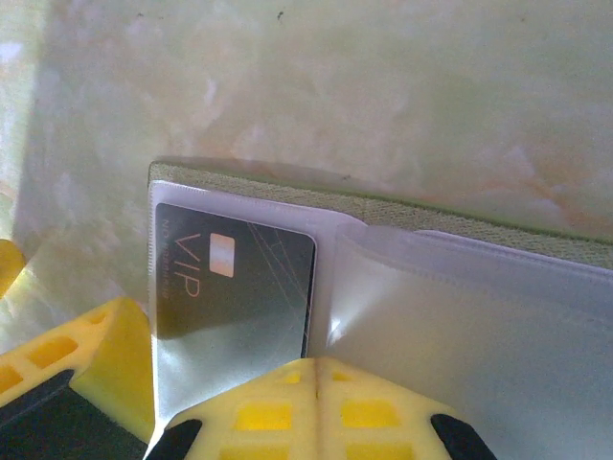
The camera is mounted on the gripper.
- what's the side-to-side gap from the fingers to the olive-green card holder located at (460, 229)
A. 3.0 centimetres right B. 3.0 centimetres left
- A
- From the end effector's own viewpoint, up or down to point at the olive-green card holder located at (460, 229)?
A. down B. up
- B
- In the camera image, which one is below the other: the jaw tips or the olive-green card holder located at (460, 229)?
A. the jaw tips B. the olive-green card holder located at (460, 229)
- A
